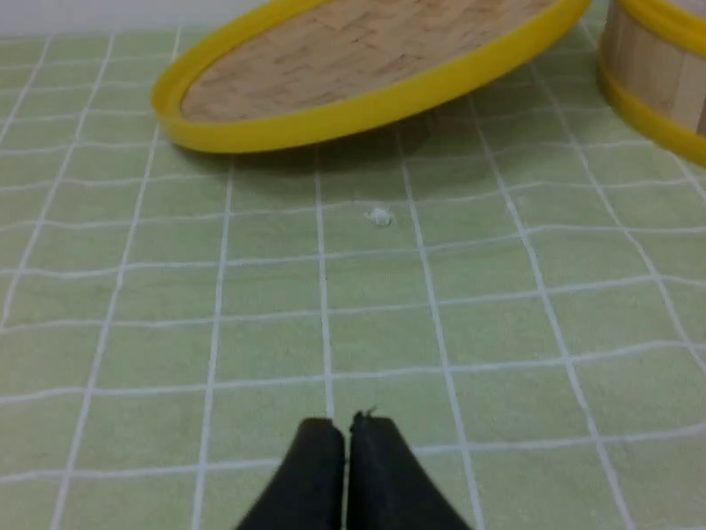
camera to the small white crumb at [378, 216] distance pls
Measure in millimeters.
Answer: Approximately 400 mm.
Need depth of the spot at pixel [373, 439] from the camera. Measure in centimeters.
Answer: Approximately 10.5 cm.
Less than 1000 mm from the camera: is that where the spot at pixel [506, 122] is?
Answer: Yes.
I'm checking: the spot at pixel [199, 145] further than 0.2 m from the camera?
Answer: Yes.
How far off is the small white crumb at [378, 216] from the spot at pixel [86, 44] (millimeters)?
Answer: Approximately 318 mm.
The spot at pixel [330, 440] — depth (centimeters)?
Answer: Approximately 10.5 cm.
